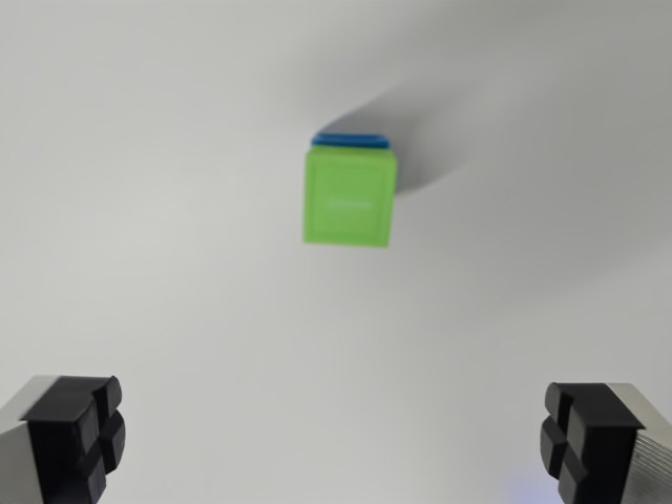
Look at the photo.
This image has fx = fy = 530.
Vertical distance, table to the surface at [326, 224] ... 4 in
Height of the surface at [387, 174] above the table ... 4 in
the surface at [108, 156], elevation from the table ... 0 in
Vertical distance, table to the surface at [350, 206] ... 4 in
